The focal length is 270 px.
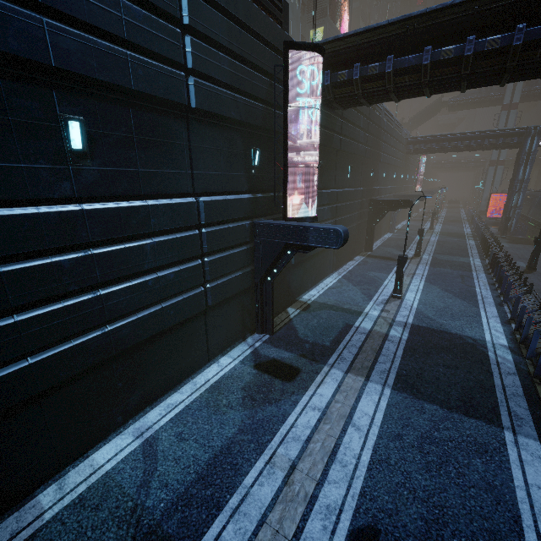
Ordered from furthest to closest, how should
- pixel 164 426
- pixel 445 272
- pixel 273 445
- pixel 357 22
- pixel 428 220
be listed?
1. pixel 357 22
2. pixel 428 220
3. pixel 445 272
4. pixel 164 426
5. pixel 273 445

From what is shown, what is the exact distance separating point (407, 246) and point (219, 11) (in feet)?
86.3

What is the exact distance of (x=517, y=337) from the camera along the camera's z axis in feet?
37.5

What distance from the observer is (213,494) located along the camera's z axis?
579 cm

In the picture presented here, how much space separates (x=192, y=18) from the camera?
6992 mm

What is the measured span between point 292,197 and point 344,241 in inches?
193

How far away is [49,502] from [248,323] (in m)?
7.55

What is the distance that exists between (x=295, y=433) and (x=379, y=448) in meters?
2.10

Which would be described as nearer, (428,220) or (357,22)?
(428,220)

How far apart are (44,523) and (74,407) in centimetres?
205

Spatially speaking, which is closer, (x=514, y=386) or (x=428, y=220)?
(x=514, y=386)

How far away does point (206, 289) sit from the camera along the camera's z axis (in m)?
9.12

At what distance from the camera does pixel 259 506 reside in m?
5.56

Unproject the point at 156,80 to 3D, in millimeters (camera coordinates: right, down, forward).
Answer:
(-2719, -4538, 6469)

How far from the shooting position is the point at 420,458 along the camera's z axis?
6.49 meters

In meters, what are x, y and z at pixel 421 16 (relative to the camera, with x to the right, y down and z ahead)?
(5.50, -9.27, 9.87)

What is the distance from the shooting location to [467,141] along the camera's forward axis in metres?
33.1

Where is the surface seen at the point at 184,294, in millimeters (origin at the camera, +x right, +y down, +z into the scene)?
(-2637, 740, 8312)

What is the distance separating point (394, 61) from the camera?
11.0 metres

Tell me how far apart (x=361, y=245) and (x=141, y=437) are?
2339 centimetres

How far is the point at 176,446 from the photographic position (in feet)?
22.4

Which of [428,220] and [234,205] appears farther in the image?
[428,220]

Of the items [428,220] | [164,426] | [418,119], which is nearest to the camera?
[164,426]
